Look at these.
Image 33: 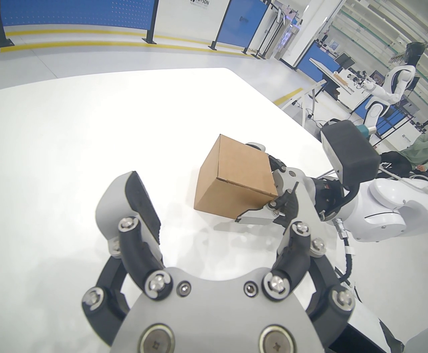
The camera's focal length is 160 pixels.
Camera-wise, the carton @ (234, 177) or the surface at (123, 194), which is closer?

the surface at (123, 194)

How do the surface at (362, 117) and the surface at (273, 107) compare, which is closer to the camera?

the surface at (273, 107)

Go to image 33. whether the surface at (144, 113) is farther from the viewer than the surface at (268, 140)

no

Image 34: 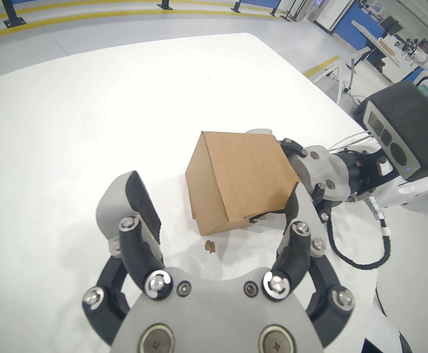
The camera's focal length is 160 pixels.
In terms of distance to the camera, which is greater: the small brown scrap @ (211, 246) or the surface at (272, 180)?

the small brown scrap @ (211, 246)

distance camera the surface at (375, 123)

12.1 cm

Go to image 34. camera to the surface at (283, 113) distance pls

34.7 cm

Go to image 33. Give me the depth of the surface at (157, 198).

21.6 cm

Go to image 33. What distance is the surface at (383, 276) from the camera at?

129.3 cm

